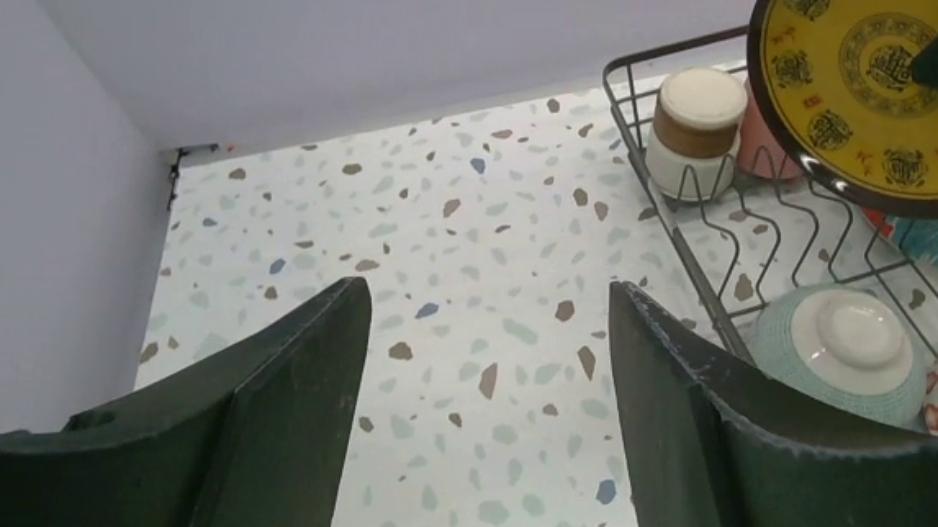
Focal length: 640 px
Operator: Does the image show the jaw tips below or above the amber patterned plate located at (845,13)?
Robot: below
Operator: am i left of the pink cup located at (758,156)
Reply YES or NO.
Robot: YES
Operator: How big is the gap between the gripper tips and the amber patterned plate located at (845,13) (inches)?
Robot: 11.1
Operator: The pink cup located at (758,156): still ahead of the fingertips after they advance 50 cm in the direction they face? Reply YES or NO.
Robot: NO
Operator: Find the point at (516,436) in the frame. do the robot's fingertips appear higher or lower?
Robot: higher
